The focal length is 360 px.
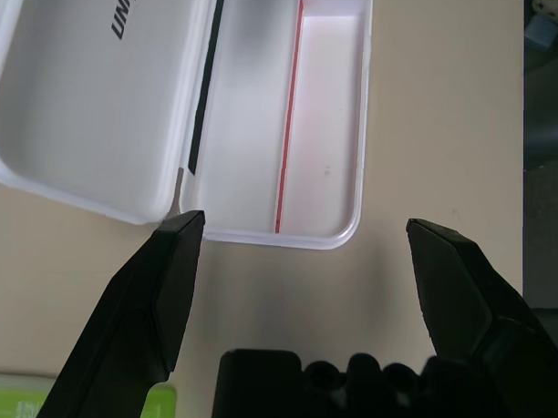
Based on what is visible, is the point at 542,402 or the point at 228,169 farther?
the point at 228,169

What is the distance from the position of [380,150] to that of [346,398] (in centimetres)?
13.9

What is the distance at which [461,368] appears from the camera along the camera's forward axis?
6.4 cm

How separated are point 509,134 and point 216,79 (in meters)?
0.150

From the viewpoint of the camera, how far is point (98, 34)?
128 millimetres

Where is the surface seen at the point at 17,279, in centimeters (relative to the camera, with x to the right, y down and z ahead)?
(-13.0, 3.5, 17.9)

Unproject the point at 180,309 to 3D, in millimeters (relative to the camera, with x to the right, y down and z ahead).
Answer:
(-26, 27, 95)

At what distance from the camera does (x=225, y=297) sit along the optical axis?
166 millimetres

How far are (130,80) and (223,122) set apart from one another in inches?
2.04

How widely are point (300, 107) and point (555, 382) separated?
0.152 metres

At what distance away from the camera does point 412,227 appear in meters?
0.117

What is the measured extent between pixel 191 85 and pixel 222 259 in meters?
0.087

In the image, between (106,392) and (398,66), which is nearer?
(106,392)

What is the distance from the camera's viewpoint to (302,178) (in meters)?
0.177

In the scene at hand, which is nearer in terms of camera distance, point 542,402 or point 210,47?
point 542,402

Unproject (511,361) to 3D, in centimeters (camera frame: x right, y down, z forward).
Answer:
(4.9, 3.2, 7.4)

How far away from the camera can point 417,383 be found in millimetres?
63

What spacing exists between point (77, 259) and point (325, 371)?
6.13 inches

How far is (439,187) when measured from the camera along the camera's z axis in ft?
0.564

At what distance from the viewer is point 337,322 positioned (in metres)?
0.160

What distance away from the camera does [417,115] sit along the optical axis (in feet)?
0.597
